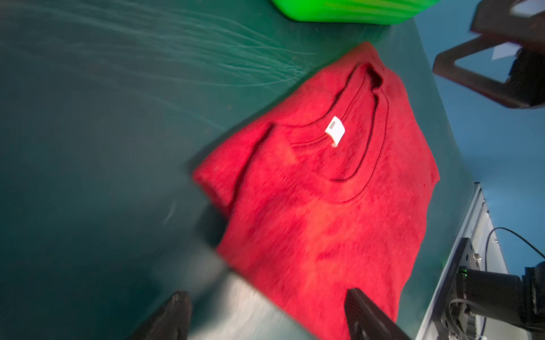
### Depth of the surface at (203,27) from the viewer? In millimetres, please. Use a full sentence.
In camera coordinates, the surface at (203,27) has a depth of 139mm.

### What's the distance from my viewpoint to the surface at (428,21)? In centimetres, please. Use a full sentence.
The surface at (428,21) has a depth from the camera of 37.0cm.

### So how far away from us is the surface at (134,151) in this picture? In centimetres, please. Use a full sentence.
The surface at (134,151) is at a depth of 10.8cm.

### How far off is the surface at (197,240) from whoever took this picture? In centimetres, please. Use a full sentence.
The surface at (197,240) has a depth from the camera of 11.8cm.

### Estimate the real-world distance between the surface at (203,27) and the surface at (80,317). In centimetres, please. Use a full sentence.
The distance separating the surface at (203,27) and the surface at (80,317) is roughly 17.7cm.

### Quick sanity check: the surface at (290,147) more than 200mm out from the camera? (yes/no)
no

